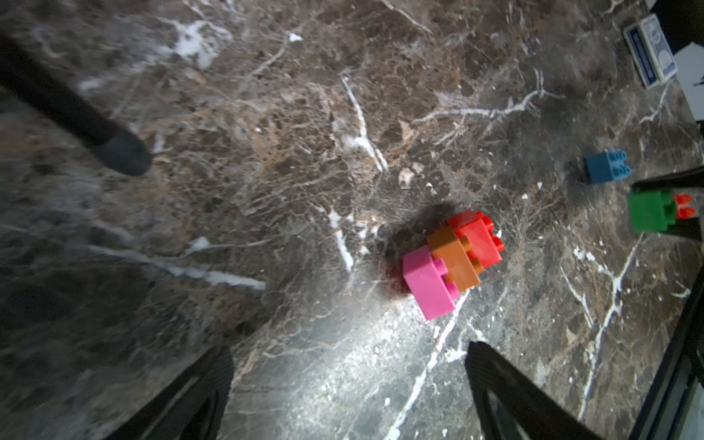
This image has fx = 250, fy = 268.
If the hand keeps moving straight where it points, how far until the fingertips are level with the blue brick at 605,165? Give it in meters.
Still 0.205 meters.

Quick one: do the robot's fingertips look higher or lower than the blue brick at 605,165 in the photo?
In the photo, the robot's fingertips appear lower than the blue brick at 605,165.

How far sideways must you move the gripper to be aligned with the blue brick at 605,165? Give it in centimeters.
28.9 centimeters to the right, more or less.

